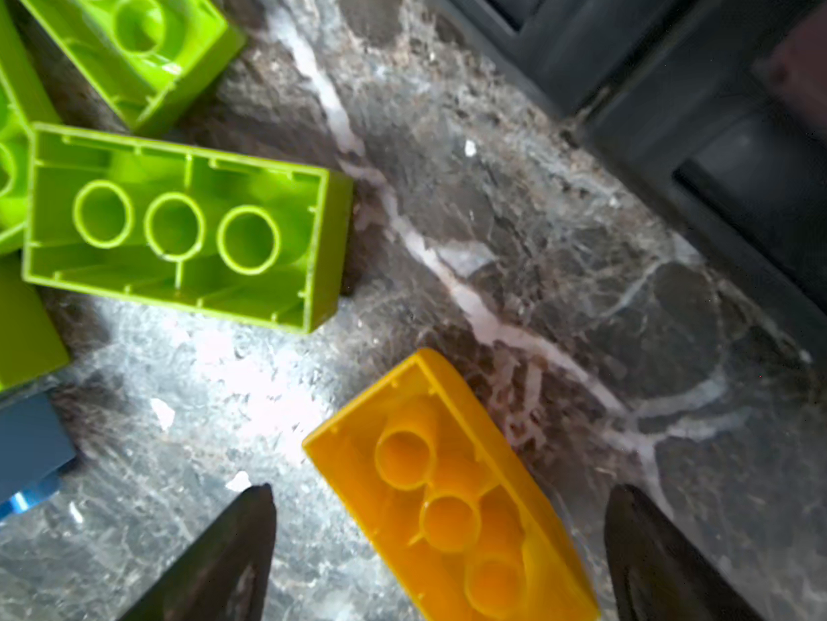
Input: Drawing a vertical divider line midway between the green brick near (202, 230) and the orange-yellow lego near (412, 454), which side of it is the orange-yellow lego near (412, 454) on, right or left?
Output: right
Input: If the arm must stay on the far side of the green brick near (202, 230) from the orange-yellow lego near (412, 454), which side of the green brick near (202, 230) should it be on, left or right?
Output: left
